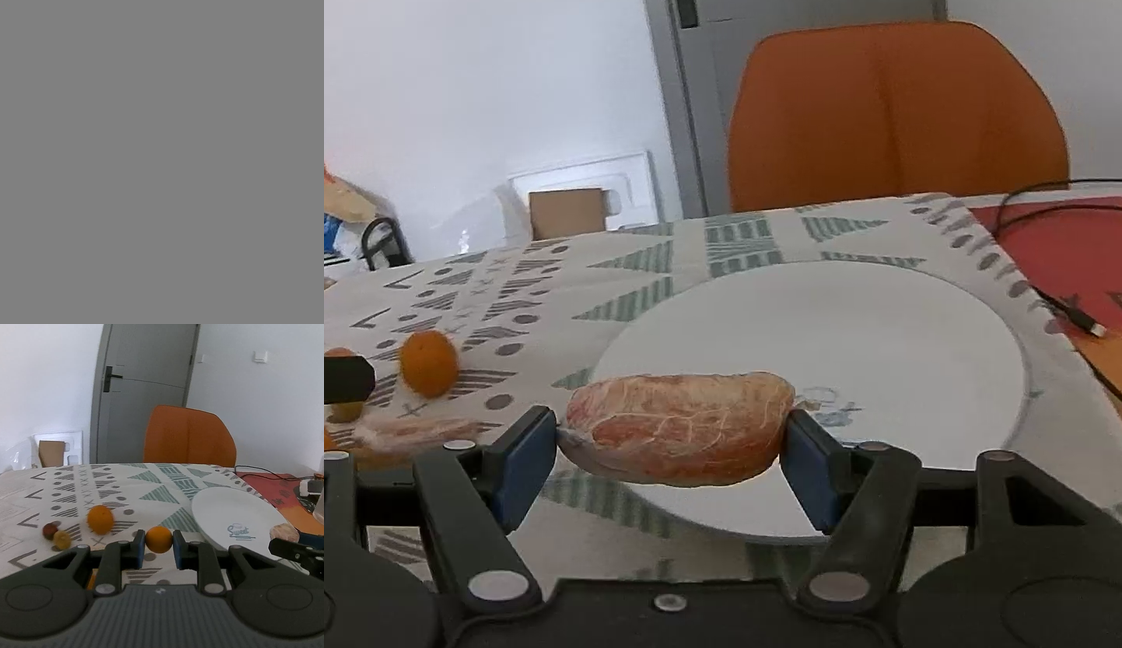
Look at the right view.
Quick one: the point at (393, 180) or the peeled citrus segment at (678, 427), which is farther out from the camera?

The point at (393, 180).

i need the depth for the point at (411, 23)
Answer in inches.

Around 58 in.

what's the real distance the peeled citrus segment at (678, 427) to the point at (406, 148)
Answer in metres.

Around 1.97 m.

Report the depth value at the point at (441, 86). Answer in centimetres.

Around 159 cm.

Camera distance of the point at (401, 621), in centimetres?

Around 5 cm.

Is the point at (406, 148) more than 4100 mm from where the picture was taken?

No.

